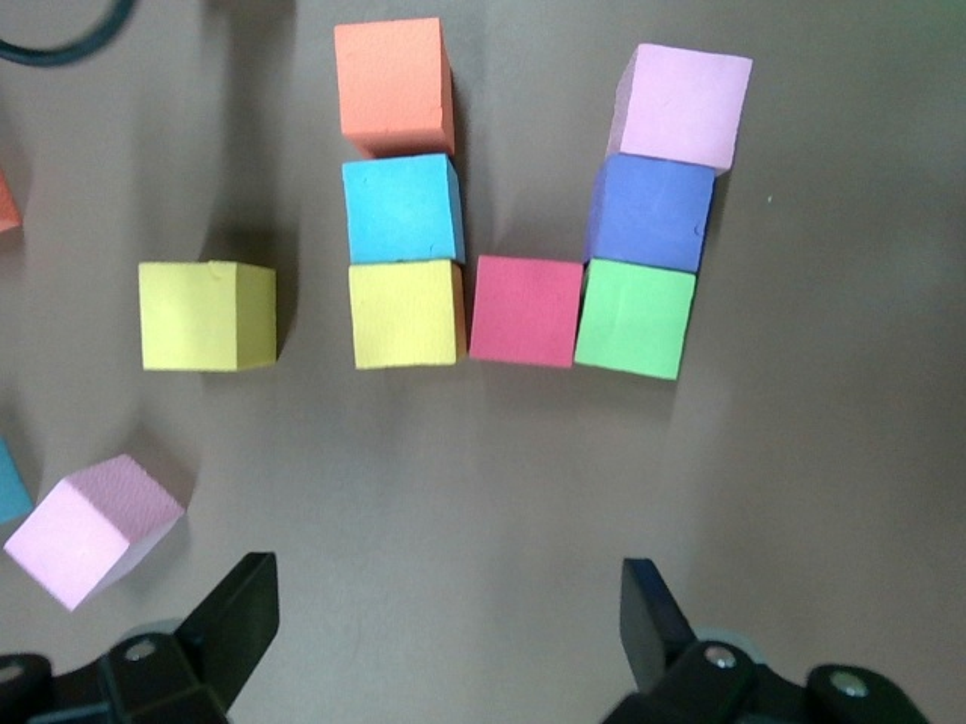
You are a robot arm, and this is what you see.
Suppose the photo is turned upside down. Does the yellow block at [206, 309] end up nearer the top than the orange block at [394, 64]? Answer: Yes
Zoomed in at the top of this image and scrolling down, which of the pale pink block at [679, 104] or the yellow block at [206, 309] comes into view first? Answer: The pale pink block
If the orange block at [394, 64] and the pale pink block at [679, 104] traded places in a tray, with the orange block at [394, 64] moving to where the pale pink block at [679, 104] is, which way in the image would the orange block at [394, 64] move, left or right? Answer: Right
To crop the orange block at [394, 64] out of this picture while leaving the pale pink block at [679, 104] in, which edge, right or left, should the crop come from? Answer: Left
